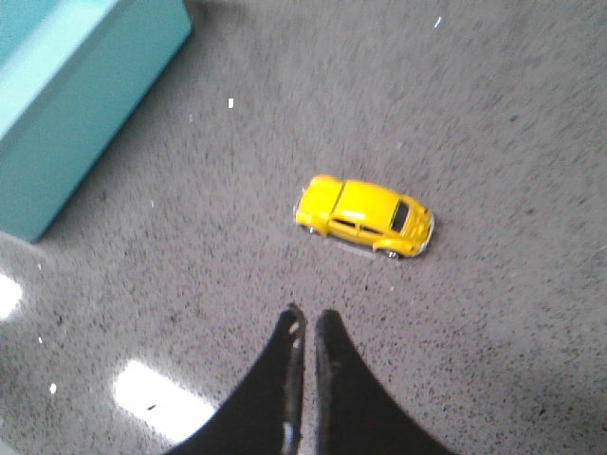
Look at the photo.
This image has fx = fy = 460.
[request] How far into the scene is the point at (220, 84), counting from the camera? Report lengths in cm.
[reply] It's roughly 49.2 cm from the lens.
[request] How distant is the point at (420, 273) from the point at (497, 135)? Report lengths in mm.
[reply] Close to 141 mm.
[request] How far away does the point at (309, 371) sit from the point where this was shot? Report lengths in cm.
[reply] Roughly 9.7 cm from the viewpoint.
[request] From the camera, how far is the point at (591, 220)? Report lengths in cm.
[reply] It's roughly 34.9 cm from the lens.
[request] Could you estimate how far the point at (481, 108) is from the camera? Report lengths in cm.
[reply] 41.3 cm from the camera.
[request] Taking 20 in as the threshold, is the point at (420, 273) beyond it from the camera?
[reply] No
